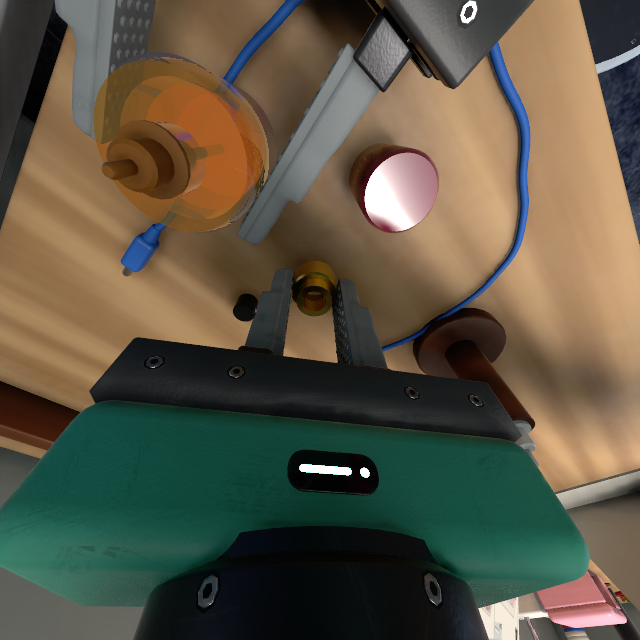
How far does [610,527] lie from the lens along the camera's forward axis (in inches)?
16.22

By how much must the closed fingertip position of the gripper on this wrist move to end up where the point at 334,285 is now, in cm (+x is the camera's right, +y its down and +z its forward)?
(1.2, 0.0, -1.3)

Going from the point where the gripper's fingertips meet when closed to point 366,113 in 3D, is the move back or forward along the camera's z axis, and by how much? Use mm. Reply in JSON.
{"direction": "back", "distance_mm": 28}

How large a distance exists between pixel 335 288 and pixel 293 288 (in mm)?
24

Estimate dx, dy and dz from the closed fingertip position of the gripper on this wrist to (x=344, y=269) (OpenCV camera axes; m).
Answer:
(0.021, -0.016, 0.023)

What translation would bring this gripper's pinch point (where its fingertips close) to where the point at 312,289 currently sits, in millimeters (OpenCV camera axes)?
(0, 3, -22)

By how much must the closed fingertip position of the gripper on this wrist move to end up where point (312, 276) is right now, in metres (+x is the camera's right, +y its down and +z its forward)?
(0.000, -0.004, -0.017)

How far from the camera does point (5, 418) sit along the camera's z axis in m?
0.235

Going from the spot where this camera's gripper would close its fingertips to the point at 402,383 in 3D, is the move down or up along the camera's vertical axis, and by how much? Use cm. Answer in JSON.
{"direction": "down", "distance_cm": 3.9}

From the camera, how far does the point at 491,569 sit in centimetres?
4.9

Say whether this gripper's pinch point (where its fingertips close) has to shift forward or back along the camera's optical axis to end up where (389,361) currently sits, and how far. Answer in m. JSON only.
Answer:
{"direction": "forward", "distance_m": 0.077}

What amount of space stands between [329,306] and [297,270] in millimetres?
31

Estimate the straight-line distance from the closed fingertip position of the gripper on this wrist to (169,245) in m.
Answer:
0.101

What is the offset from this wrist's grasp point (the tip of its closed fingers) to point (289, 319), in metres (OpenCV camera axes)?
(-0.021, 0.019, 0.048)

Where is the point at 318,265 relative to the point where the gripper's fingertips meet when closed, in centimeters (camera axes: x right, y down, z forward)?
(0.3, -1.2, -1.0)

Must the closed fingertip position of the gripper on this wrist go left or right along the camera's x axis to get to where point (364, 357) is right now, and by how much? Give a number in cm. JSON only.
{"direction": "right", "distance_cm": 2.2}

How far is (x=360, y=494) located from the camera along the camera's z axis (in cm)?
5.1

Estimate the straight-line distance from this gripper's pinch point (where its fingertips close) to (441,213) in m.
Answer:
0.093

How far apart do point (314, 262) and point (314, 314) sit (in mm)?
31

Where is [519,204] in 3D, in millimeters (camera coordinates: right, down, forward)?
(124, -72, 163)
